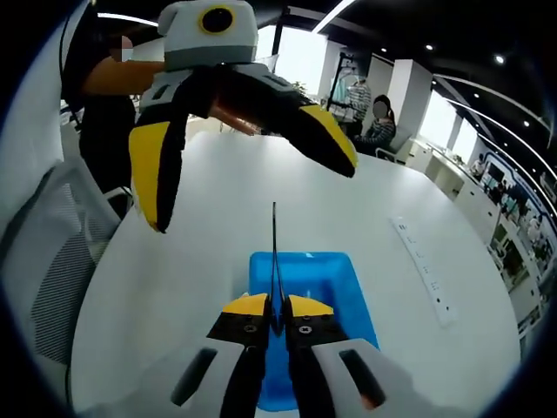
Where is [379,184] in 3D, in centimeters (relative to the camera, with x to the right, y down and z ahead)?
(32.3, -9.2, 52.6)

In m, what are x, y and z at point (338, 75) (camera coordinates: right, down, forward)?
(0.582, -1.368, 1.392)

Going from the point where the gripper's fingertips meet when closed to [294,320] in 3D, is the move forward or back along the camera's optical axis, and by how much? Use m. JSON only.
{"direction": "back", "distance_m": 0.047}

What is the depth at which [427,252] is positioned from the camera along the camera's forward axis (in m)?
0.32

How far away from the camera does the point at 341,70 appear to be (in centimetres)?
139.1

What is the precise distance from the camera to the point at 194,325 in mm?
164

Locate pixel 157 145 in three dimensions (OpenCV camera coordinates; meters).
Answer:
(-0.054, -0.029, 0.064)

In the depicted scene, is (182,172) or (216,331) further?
(182,172)

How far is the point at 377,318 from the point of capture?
19.9cm

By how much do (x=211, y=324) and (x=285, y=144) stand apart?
0.60 m

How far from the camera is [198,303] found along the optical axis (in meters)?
0.19

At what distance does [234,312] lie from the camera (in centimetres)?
7.9

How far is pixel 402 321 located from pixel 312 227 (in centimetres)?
22.6

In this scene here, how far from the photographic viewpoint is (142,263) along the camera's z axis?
8.02 inches

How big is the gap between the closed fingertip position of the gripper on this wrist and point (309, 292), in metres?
0.11

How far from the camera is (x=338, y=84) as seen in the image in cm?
144.7

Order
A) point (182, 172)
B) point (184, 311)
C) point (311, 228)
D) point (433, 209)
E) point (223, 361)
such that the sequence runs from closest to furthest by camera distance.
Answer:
point (223, 361)
point (184, 311)
point (311, 228)
point (182, 172)
point (433, 209)

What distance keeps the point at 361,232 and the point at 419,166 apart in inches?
115.68

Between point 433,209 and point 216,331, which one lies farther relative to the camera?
point 433,209

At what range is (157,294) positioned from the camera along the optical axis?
17.9 centimetres

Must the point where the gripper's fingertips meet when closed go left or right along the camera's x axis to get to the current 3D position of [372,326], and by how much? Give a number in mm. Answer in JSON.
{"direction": "right", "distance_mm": 90}

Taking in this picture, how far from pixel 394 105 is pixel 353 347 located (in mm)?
4478

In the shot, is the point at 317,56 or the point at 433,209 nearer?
the point at 433,209

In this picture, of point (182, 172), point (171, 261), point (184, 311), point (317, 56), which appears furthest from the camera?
point (317, 56)

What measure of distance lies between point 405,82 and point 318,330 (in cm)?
449.0

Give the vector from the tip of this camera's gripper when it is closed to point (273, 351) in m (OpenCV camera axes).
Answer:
(-0.010, 0.088, 0.032)

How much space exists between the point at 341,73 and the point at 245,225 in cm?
192.2
